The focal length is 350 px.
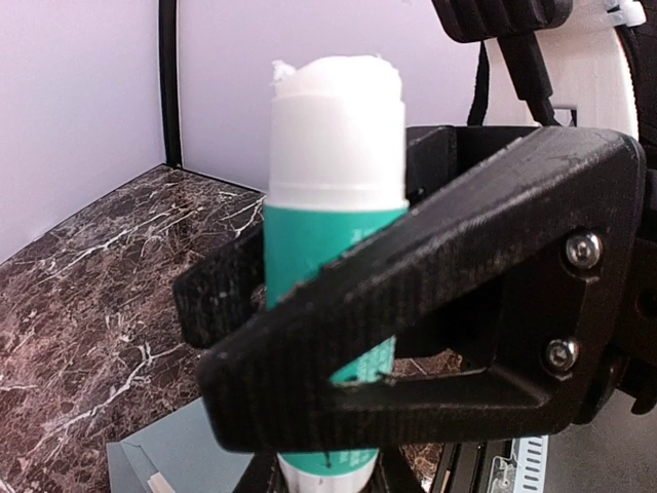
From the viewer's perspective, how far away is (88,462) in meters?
0.248

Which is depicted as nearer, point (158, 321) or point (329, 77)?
point (329, 77)

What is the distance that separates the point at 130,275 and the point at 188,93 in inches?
18.79

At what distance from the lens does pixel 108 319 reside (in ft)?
1.291

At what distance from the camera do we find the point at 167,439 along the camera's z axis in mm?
286

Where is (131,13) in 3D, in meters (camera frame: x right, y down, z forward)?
(-0.385, -0.479, 0.540)

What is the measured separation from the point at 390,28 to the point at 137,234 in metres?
0.539

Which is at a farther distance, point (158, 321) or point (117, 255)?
point (117, 255)

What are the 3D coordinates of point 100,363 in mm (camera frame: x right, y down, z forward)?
(-256, 134, 342)

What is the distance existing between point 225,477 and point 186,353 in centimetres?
15.3

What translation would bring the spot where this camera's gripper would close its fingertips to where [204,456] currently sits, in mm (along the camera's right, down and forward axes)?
(-112, 143, 190)

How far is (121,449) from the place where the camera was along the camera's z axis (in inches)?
10.40

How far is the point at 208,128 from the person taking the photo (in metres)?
0.754

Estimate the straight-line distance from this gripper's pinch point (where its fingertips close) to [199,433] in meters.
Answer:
0.273

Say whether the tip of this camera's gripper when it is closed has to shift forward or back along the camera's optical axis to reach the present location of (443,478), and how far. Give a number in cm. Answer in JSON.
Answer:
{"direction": "forward", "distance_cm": 18.9}

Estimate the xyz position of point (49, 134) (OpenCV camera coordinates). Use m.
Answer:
(-0.494, -0.208, 0.490)

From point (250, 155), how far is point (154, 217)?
10.24 inches

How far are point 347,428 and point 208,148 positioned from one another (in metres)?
0.826

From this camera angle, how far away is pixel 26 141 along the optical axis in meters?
0.447

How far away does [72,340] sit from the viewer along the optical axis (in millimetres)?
357

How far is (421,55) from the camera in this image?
1.615 ft

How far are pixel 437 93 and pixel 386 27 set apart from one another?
0.456ft

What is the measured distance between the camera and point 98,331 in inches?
14.83

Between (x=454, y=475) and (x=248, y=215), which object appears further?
(x=248, y=215)

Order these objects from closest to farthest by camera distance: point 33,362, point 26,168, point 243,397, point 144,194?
point 243,397 → point 33,362 → point 26,168 → point 144,194

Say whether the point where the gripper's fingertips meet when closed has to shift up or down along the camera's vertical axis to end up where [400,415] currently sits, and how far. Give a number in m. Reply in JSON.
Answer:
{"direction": "up", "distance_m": 0.029}

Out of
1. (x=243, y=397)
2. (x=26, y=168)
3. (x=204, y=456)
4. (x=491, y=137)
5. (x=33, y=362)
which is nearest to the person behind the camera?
(x=243, y=397)
